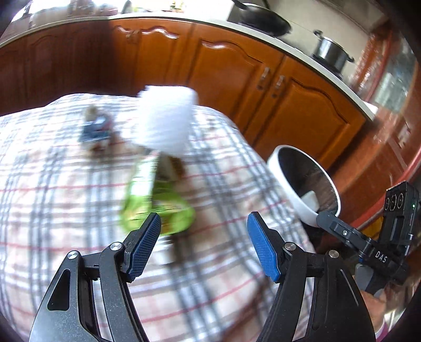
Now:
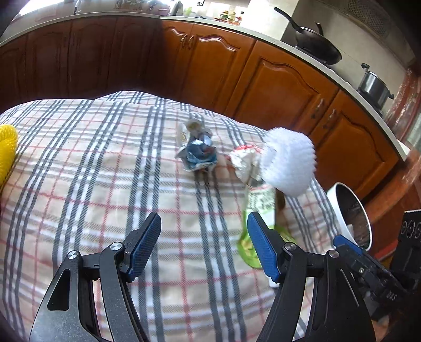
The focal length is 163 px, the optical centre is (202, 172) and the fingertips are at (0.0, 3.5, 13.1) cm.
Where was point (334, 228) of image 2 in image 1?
[274, 195]
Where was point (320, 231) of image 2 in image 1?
[251, 199]
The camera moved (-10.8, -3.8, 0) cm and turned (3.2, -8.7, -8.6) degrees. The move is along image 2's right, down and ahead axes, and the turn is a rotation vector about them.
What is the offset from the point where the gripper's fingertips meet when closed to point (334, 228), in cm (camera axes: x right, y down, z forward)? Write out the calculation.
Match in image 1: (274, 195)
Lens distortion: too large to triangulate
Depth ≈ 21.5 cm
Right of the camera ≈ 24.5 cm
Down from the camera ≈ 10.4 cm
From the fingertips = (right, down, depth) - fingertips = (24.5, 10.4, 21.5) - (0.0, 3.5, 13.1) = (24.5, 6.9, 8.4) cm
Would the fingertips close on that exact spot? no
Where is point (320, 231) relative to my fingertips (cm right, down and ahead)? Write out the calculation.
Match in image 1: (251, 199)
Lens distortion: too large to triangulate
Depth ≈ 21.4 cm
Right of the camera ≈ 20.5 cm
Down from the camera ≈ 10.2 cm
From the fingertips = (right, down, depth) - fingertips = (20.5, 10.2, 21.4) - (0.0, 3.5, 13.1) = (20.5, 6.7, 8.3) cm
Would the fingertips close on that exact spot? no
